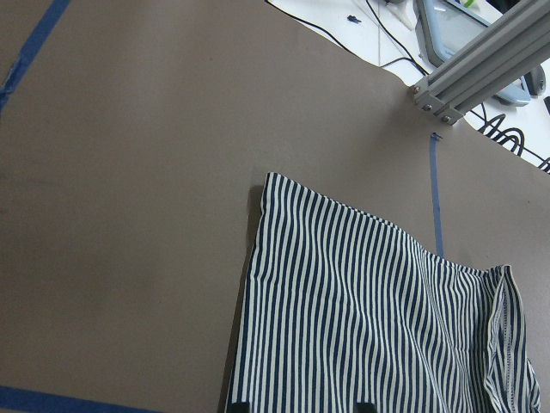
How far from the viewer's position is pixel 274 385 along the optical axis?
0.885 feet

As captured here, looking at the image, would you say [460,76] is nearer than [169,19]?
No

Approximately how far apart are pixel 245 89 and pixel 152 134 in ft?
0.35

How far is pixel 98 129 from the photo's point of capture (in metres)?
0.28

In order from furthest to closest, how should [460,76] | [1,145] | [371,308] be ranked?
[460,76]
[371,308]
[1,145]

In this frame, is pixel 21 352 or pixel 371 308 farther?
pixel 371 308

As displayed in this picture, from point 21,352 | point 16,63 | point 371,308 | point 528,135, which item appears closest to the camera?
point 21,352

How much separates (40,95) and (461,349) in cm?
40.8

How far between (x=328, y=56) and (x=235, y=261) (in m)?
0.28

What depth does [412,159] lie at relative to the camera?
44.9 centimetres

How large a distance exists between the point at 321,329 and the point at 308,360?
2.6 centimetres

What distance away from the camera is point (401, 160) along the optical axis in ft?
1.44

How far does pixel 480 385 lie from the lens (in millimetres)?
376

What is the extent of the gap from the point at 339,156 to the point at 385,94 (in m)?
0.13

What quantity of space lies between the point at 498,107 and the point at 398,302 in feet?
2.23

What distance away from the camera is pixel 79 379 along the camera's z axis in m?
0.22

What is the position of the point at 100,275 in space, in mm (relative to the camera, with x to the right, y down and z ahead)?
(-107, 41, 246)

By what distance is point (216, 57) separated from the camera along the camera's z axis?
0.36 m

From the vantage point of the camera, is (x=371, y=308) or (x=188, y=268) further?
(x=371, y=308)

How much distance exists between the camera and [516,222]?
0.51 metres

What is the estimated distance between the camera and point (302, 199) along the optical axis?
0.34 metres

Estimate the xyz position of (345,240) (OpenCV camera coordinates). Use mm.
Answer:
(61, 27, 348)

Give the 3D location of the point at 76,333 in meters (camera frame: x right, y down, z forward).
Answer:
(-0.113, 0.071, 0.227)
